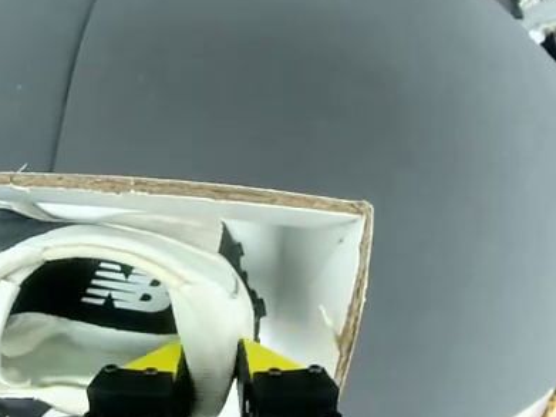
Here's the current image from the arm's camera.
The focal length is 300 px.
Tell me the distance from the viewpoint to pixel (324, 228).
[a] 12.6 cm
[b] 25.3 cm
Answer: a
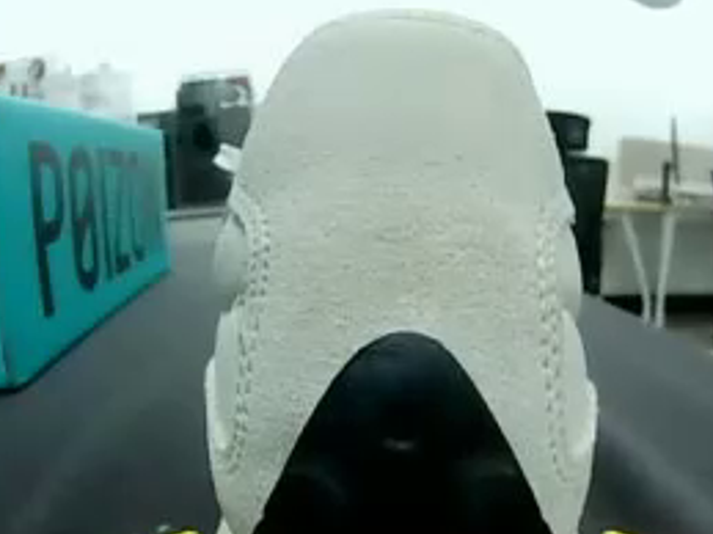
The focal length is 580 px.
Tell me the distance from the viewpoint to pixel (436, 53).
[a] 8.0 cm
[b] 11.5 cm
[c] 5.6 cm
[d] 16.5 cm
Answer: b
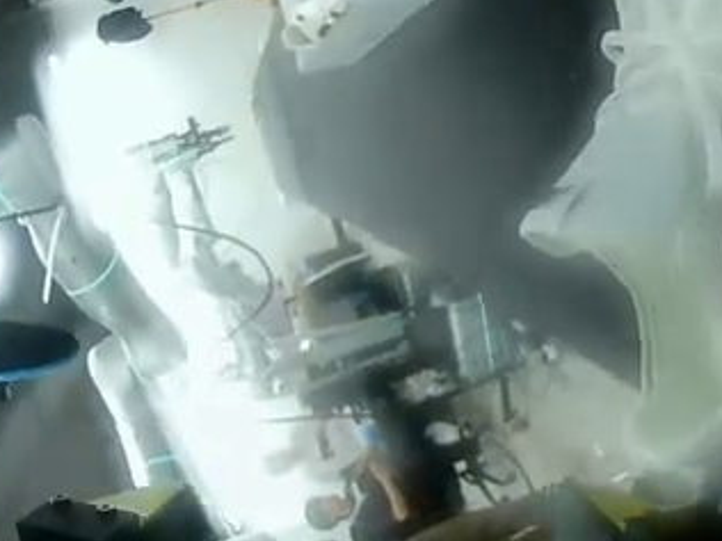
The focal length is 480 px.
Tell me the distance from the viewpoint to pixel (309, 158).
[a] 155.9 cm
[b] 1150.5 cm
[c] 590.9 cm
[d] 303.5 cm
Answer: a
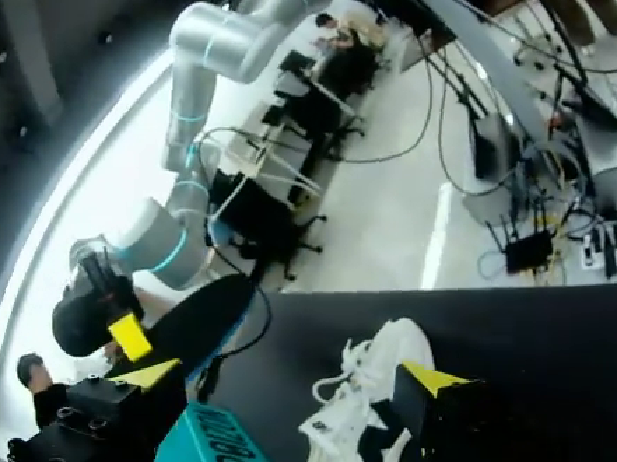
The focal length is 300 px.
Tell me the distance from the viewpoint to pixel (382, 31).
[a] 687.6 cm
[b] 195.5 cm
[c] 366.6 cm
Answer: c
